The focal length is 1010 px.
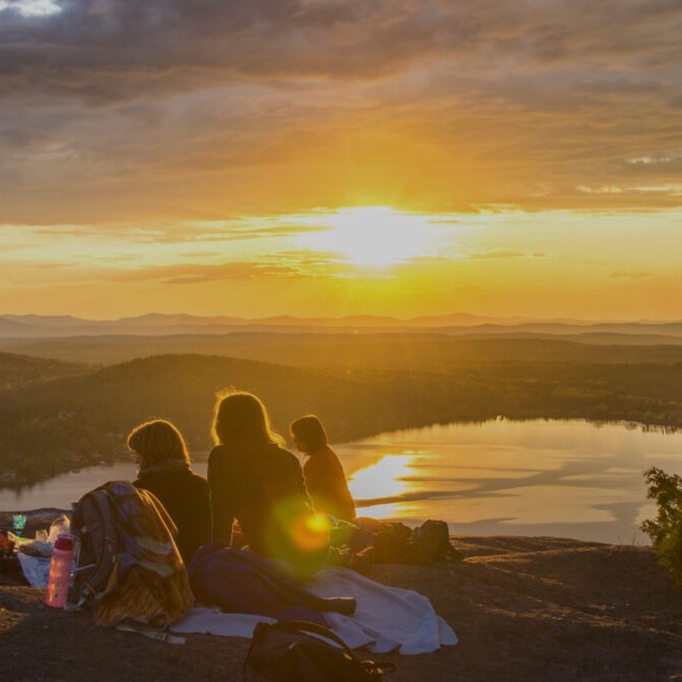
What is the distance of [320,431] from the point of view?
1058 cm

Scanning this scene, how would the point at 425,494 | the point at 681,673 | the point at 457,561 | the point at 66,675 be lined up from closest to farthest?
the point at 66,675
the point at 681,673
the point at 457,561
the point at 425,494

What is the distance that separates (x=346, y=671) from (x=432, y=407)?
53.8 metres

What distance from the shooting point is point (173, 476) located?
8.43 meters

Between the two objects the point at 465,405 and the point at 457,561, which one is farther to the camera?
the point at 465,405

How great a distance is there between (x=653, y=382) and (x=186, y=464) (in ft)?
223

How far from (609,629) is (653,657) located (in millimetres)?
543

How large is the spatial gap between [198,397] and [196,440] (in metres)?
6.90

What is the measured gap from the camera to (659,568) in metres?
12.3

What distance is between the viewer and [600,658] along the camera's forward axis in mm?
8531

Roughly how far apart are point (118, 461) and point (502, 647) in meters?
32.4

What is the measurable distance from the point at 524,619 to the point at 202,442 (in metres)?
33.5

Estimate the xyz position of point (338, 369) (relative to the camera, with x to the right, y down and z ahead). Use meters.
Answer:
(-0.15, 2.08, 74.39)

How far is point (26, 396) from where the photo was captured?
4737 cm

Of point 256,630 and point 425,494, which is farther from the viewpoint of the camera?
point 425,494

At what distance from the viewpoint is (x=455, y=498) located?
103 ft

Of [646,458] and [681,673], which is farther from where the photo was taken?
[646,458]

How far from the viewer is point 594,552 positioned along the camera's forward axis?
42.0 ft

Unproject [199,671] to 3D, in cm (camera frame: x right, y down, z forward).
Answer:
(-94, 219, 672)

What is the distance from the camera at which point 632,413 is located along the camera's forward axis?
59905mm

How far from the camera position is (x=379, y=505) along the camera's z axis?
30.0 metres

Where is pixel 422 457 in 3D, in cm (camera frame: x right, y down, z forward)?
(336, 477, 4165)

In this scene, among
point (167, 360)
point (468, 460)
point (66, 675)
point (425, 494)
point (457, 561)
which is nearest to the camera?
point (66, 675)
